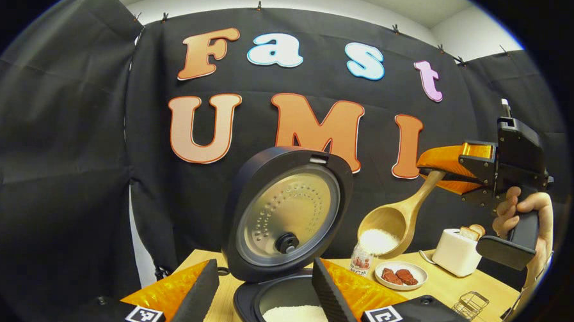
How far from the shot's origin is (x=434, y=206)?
2.484 feet

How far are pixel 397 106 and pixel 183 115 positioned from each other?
0.87 metres

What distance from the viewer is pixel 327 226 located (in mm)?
334

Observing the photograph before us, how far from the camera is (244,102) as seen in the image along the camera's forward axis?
2.337ft

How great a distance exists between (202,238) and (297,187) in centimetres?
67.5

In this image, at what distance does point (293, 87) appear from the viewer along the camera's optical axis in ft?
2.37

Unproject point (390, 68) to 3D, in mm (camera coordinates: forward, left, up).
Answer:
(759, -482, 486)

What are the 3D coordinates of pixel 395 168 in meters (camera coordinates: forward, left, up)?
(0.742, -0.440, -0.025)

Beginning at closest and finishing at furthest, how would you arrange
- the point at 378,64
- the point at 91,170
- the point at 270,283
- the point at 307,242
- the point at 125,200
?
the point at 270,283 < the point at 307,242 < the point at 91,170 < the point at 125,200 < the point at 378,64

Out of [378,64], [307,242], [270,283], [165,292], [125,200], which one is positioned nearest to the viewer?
[165,292]

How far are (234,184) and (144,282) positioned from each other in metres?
0.99

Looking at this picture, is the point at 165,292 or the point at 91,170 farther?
the point at 91,170

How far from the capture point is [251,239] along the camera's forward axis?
0.25m

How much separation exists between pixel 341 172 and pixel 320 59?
66.5 centimetres

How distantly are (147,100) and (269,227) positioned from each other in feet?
2.78

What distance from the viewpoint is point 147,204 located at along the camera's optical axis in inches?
28.63

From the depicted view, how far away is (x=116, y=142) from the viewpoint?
63.0 cm

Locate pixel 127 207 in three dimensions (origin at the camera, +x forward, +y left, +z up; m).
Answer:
(0.658, 0.683, -0.214)

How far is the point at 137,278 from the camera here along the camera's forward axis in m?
0.61

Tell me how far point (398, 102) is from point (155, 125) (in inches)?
40.93

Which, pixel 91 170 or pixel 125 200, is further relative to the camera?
pixel 125 200

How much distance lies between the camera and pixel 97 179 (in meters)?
0.50

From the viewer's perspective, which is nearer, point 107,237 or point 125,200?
point 107,237
